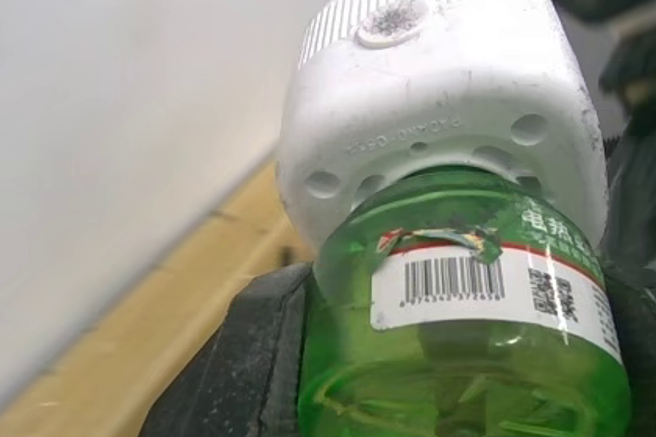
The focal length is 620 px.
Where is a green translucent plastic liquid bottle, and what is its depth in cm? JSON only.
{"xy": [463, 369], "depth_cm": 6.3}
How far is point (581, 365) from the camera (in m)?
0.064
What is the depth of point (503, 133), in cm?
8.7
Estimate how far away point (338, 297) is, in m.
0.072
